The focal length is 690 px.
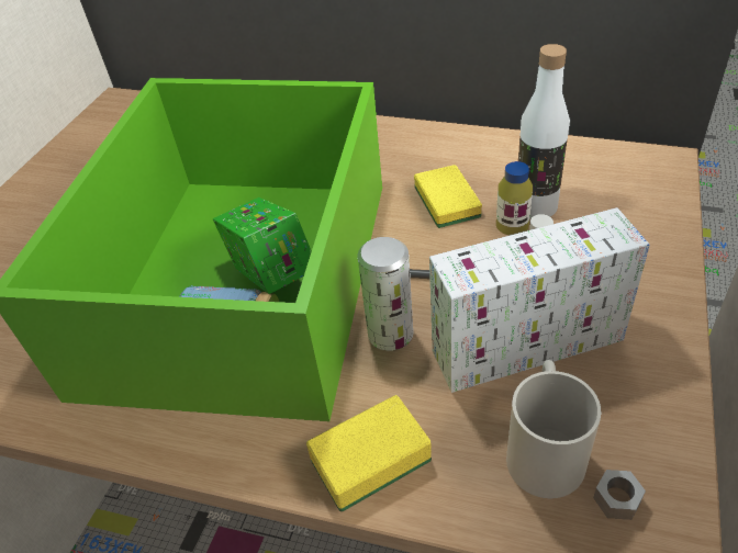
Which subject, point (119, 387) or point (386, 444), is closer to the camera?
point (386, 444)

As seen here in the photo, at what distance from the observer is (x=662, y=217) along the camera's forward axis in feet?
2.98

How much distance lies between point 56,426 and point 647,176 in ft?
2.71

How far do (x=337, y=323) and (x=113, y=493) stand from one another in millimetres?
958

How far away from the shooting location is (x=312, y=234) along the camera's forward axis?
3.079 feet

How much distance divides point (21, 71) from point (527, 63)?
772mm

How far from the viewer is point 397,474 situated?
66.2 cm

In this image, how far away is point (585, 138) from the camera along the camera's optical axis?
105.2 centimetres

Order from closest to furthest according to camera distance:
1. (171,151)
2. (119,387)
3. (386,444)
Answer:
1. (386,444)
2. (119,387)
3. (171,151)

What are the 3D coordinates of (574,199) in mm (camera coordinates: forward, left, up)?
(951, -289, 109)

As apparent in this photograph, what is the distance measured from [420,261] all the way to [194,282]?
288 millimetres

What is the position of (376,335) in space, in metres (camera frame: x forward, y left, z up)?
(0.770, -0.008, -0.066)

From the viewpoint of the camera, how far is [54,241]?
28.80 inches

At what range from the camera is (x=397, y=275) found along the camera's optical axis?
70.2cm

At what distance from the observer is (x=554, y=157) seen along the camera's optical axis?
0.86 m

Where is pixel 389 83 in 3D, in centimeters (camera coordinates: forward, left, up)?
(112.9, -3.4, 31.6)

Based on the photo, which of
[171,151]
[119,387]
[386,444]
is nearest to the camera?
[386,444]

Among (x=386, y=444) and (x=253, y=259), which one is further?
(x=253, y=259)

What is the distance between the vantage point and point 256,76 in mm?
1199

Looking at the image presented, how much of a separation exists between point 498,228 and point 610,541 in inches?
17.15

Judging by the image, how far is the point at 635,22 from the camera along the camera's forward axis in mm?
940

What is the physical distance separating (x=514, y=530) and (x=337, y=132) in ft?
1.83
